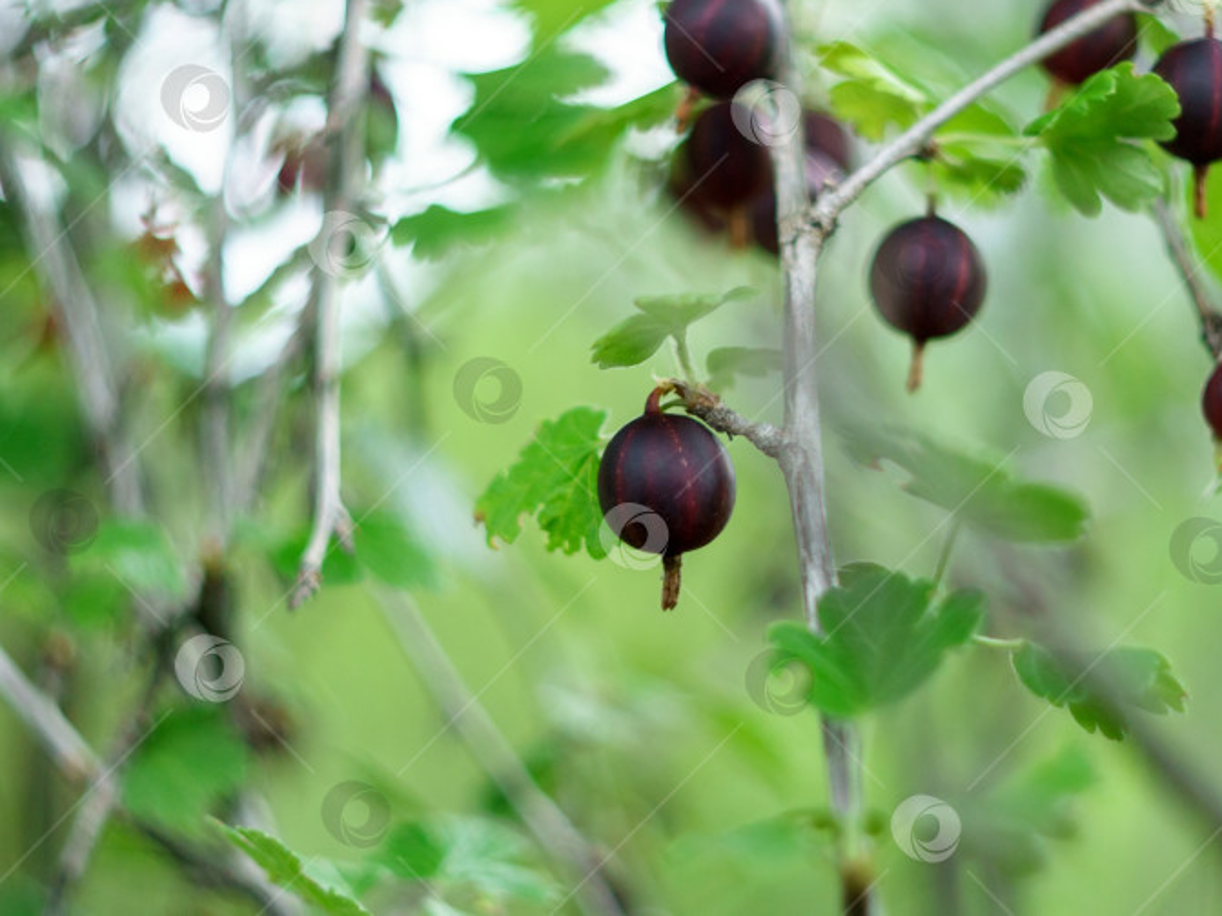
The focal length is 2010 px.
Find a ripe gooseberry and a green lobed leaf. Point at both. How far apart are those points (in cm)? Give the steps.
Ripe gooseberry: at (665, 488), depth ≈ 21.1 cm
Green lobed leaf: at (973, 487), depth ≈ 24.2 cm
Gap in the image plane ≈ 3.6 cm
Depth gap = 24.2 - 21.1 = 3.1 cm
Distance = √(gap in the image plane² + depth gap²) = √(3.6² + 3.1²) = 4.8 cm
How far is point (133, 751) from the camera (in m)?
0.313
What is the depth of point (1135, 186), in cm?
24.2
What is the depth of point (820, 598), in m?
0.207
